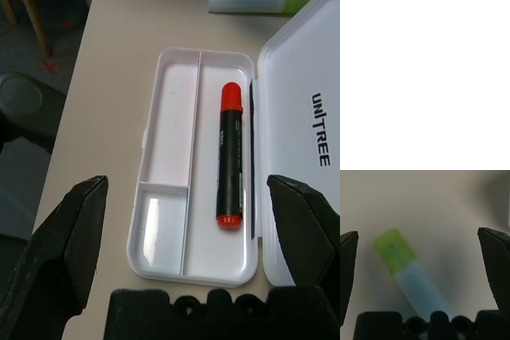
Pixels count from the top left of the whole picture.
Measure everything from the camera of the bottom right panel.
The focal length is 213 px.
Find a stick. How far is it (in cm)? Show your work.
Pixel: (417, 285)
Edges: (399, 287), (425, 270)
Apparent size = sqrt((425 - 399)^2 + (287 - 270)^2) = 31 px
Physical size ≈ 2.6 cm
Distance from the camera = focal length * physical size / apparent size = 213 * 2.6 / 31 = 17.9 cm
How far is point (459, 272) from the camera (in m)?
0.181
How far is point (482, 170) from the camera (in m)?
0.216
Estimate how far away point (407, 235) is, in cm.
19.7
